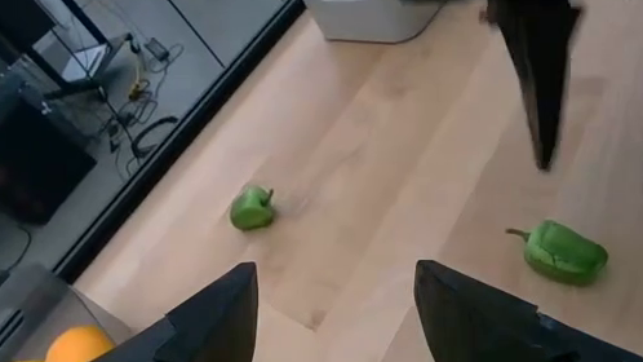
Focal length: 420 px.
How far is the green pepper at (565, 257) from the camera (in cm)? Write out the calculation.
Actual span ≈ 5.2 cm
Endpoints: (514, 229), (598, 275)
Apparent span = sqrt((598 - 514)^2 + (275 - 229)^2) = 96 px
Depth = focal length * actual span / apparent span = 420 * 5.2 / 96 = 22.8 cm
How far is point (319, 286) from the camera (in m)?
0.289
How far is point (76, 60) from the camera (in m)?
2.838
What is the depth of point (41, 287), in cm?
30.7
